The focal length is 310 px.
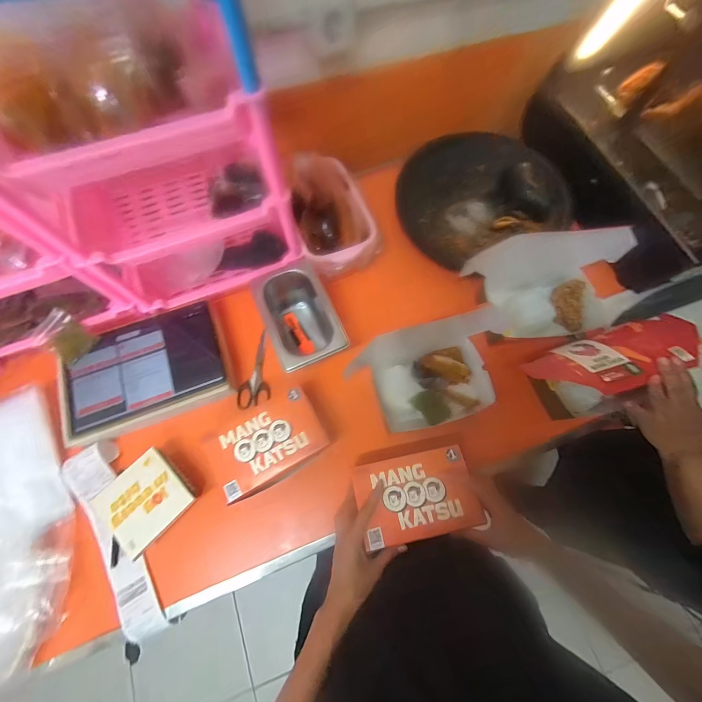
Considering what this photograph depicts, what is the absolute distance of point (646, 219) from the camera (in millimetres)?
539

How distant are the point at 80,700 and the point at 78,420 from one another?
1.469m

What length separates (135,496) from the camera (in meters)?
0.459

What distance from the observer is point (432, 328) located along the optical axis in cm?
56.8

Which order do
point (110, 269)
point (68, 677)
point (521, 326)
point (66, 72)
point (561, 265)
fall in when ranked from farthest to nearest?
point (68, 677)
point (521, 326)
point (561, 265)
point (110, 269)
point (66, 72)

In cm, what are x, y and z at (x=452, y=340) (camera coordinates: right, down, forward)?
(18.6, -1.9, 56.0)

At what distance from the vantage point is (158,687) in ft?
3.702

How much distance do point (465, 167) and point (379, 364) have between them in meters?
0.495

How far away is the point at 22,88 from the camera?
31.3 centimetres

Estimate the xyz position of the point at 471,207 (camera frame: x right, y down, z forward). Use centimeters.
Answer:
(25.5, -30.6, 64.8)

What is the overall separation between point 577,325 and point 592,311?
42 millimetres

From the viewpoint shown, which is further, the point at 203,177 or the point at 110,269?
the point at 203,177

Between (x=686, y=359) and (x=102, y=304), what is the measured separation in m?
0.969

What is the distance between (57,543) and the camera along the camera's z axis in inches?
18.19

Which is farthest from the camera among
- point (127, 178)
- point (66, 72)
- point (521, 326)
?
point (521, 326)

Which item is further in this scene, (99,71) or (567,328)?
(567,328)

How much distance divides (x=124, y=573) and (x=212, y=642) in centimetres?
121.0

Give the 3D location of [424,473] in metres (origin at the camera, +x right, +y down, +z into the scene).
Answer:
(0.108, 0.181, 0.452)

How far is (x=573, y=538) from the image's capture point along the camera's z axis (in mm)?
695

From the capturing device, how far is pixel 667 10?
437 millimetres

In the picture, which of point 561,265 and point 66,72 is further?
point 561,265

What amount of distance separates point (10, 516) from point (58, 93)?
58.3cm

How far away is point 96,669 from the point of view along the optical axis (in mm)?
1162
